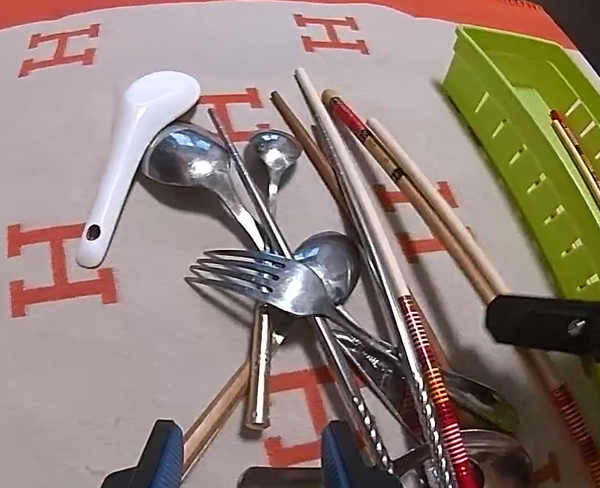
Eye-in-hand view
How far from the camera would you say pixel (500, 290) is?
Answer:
The camera is separated from pixel (500, 290) by 17.6 centimetres.
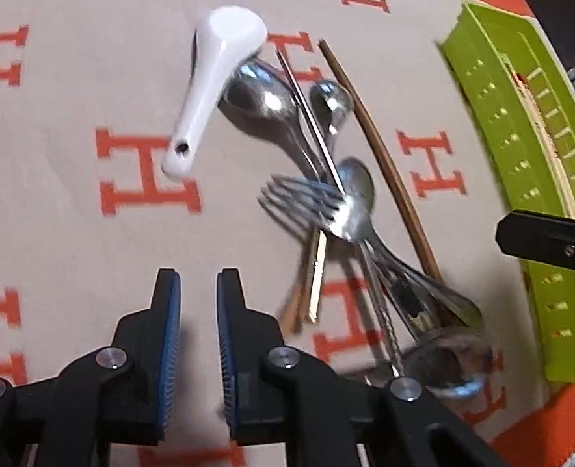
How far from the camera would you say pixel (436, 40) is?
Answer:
The camera is separated from pixel (436, 40) by 29.0 centimetres.
